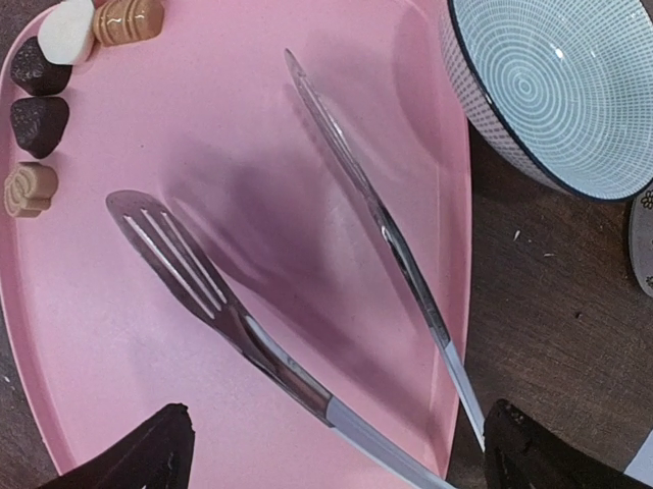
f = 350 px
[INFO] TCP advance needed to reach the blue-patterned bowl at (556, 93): 3.1 inches
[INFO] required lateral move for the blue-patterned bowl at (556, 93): Right
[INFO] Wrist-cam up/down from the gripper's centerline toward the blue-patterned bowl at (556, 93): Up
